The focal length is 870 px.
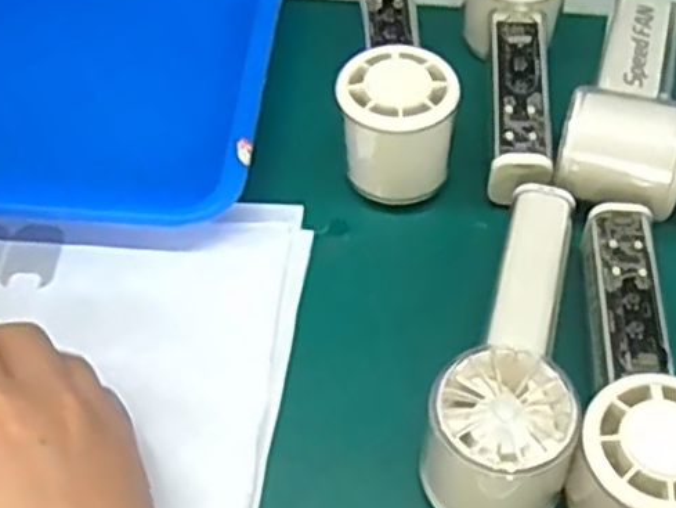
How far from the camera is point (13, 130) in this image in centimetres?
63.4

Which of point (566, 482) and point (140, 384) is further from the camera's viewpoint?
point (140, 384)

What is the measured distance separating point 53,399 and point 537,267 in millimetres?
202

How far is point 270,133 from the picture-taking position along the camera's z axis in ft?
1.491

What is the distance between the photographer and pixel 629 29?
0.466 metres

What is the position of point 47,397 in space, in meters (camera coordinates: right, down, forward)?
(-0.097, 0.049, 0.304)

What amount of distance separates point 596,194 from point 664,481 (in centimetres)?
15.7

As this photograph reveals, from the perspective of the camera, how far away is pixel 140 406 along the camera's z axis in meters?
0.388

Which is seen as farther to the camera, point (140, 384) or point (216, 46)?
point (216, 46)

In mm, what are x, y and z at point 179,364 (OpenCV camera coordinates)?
(-70, 50, 396)

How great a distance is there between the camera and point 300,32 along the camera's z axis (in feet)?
1.677

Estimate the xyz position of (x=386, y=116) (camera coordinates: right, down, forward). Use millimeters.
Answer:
(23, -63, 403)

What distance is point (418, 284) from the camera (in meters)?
0.430

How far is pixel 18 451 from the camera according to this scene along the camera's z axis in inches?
11.19

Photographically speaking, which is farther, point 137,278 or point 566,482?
point 137,278

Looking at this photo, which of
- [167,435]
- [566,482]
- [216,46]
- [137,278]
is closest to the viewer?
[566,482]

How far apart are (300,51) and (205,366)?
200mm

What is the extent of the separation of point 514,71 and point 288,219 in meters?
0.138

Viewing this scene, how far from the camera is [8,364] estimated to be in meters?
0.328

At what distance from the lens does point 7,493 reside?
0.918ft

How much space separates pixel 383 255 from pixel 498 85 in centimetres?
10.6

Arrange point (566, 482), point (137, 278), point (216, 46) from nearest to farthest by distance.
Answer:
point (566, 482) → point (137, 278) → point (216, 46)

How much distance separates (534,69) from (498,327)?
5.94 inches
